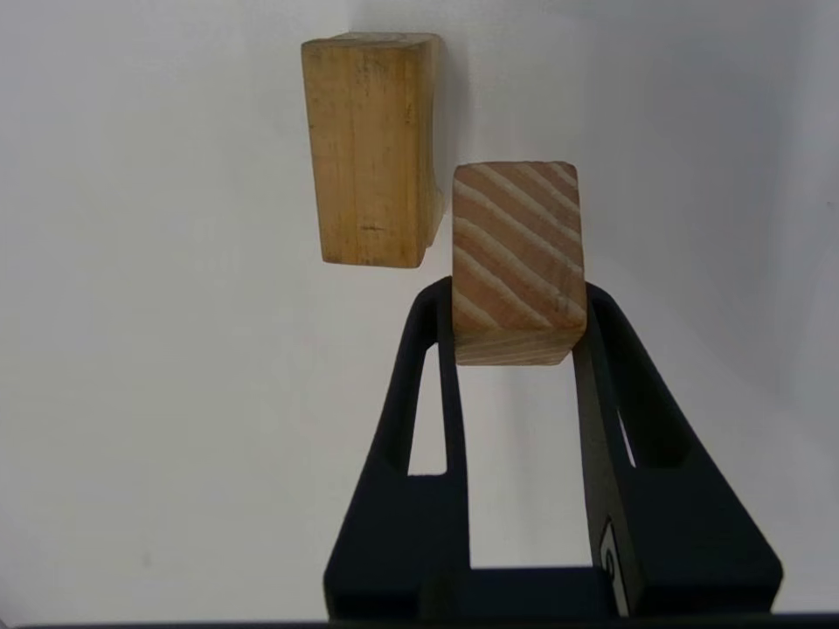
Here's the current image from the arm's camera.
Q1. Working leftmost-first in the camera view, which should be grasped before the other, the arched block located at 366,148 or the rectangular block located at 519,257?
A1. the arched block

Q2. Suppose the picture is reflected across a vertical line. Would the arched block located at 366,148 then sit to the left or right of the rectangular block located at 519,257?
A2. right

